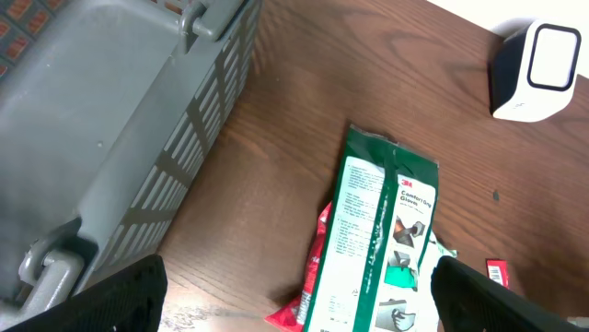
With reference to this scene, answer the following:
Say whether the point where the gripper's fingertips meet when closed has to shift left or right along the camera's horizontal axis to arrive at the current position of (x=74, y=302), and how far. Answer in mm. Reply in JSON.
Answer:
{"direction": "left", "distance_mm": 48}

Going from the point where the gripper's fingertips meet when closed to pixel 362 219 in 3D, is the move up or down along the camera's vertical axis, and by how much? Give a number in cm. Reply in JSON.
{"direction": "down", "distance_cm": 2.9}

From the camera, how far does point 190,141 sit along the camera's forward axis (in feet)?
0.781

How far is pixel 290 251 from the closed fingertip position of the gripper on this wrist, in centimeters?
29.0

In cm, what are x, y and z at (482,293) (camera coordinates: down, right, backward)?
(3.0, 4.4, -7.0)

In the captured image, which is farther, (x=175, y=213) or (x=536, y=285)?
(x=536, y=285)

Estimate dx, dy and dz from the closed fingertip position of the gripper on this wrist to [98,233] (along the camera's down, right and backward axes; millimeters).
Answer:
(4, -110, -70)

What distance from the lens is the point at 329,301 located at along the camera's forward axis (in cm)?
32.0

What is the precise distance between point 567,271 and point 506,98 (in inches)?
10.55

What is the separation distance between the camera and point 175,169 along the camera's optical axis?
0.773ft

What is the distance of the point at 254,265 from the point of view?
36.6cm

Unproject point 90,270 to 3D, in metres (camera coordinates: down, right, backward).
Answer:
(0.056, -0.111, -0.160)

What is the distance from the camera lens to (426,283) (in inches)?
14.39

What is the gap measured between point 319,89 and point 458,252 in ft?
0.977

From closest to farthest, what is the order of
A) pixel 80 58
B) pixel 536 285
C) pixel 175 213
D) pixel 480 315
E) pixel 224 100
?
pixel 480 315, pixel 224 100, pixel 175 213, pixel 80 58, pixel 536 285

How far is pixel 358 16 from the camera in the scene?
0.460 metres

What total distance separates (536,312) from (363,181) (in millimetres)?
307

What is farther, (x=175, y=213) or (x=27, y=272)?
(x=175, y=213)

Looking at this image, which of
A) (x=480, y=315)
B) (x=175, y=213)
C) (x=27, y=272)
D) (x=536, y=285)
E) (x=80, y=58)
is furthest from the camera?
(x=536, y=285)

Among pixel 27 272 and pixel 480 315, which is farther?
pixel 27 272

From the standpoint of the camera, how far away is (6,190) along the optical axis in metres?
0.336

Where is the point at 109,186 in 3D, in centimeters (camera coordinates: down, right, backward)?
(1.2, -10.8, -17.2)

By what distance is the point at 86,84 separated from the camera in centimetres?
37.3

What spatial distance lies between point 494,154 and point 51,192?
598mm

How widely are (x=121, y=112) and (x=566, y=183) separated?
65.6 centimetres

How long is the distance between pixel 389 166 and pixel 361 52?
187 millimetres

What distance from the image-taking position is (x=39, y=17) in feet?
1.171
